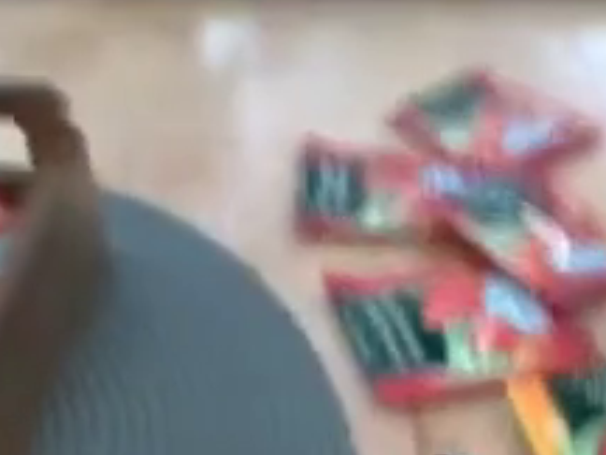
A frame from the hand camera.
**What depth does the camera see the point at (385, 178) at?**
Roughly 37.5 cm.

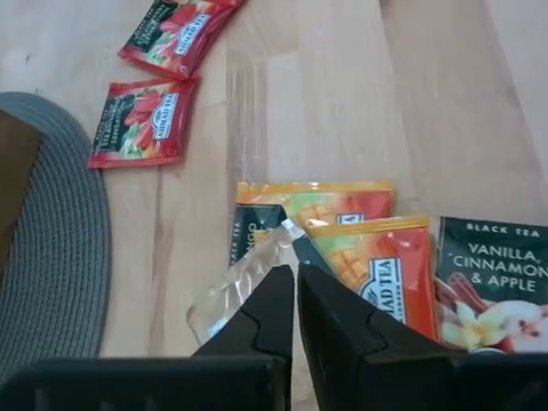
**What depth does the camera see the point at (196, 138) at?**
Roughly 21.7 cm.

